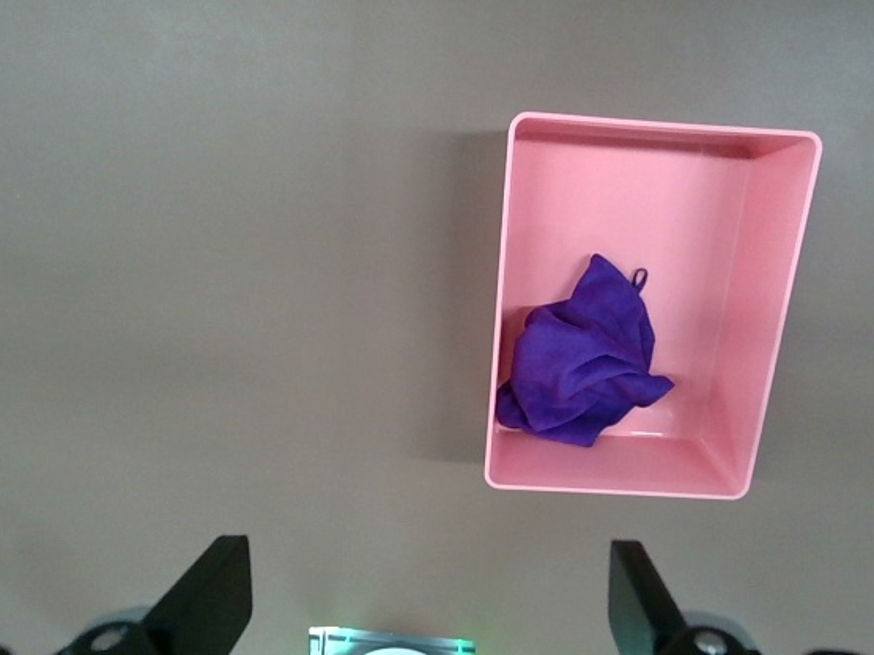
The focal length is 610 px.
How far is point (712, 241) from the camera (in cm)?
58.6
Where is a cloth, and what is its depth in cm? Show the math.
Pixel: (586, 347)
Edge pixels: (567, 440), (625, 277)
Size in the image = √((625 - 567)² + (440 - 277)²) = 173 px
Actual size ≈ 17.2 cm
Depth = focal length · actual size / size in the image = 610 · 17.2 / 173 = 60.6 cm
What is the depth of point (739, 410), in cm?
56.9
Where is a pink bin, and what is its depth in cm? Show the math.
Pixel: (701, 205)
Edge pixels: (498, 298), (782, 319)
Size in the image = √((782 - 498)² + (319 - 298)²) = 285 px
Actual size ≈ 25.5 cm
Depth = focal length · actual size / size in the image = 610 · 25.5 / 285 = 54.6 cm
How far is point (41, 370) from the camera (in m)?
0.621
